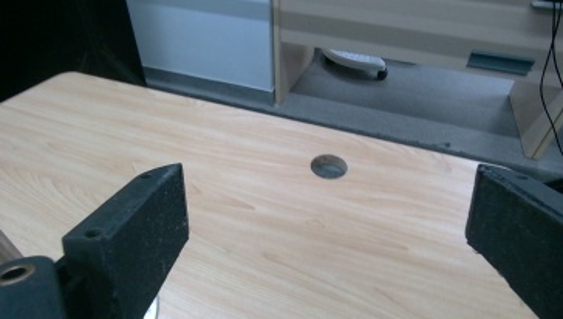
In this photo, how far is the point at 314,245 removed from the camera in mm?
356

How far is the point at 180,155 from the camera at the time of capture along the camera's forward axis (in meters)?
0.47

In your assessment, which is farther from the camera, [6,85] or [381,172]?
[6,85]

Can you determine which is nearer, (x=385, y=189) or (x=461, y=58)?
(x=385, y=189)

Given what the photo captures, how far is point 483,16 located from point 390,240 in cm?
116.6

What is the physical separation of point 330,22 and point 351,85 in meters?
0.54

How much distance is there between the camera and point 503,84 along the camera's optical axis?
6.152 feet

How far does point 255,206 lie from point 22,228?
0.25 meters

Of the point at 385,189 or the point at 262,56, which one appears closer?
the point at 385,189

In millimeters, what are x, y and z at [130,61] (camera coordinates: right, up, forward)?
(-666, 435, 1514)

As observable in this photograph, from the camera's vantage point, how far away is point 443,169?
44.5 cm

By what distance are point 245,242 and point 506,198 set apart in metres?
0.31

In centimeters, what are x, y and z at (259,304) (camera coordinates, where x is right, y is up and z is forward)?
(-2.0, -13.2, 30.9)

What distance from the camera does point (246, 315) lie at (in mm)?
301

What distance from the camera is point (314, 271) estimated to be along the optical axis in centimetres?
33.2

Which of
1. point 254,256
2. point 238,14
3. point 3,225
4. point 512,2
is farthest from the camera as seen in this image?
point 238,14

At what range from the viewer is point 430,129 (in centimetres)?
154.8

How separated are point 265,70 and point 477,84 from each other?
4.065ft

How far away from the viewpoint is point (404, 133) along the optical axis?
1.52 m

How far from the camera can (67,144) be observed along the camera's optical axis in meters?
0.49

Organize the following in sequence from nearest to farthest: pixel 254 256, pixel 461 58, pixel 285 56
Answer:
pixel 254 256, pixel 461 58, pixel 285 56

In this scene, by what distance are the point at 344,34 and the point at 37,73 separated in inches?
54.40

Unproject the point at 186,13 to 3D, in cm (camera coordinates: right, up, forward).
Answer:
(-43.1, 66.6, 154.3)
